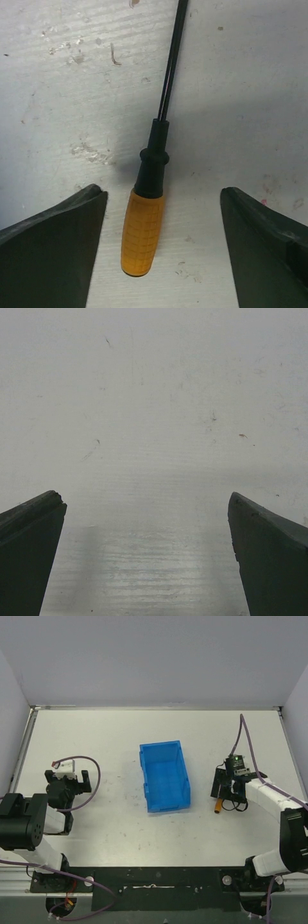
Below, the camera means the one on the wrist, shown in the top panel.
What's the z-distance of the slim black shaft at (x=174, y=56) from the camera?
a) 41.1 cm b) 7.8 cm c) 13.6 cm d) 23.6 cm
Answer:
c
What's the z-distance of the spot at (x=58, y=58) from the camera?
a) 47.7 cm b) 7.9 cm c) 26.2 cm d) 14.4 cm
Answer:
d
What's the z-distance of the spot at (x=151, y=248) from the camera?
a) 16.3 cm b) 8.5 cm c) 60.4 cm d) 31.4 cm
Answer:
a
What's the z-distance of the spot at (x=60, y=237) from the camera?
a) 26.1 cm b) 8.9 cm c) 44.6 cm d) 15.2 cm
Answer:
b
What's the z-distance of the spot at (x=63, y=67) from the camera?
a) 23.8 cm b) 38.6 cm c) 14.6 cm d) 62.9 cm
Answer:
c
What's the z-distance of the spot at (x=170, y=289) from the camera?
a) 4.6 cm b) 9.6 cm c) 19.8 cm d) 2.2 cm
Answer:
c
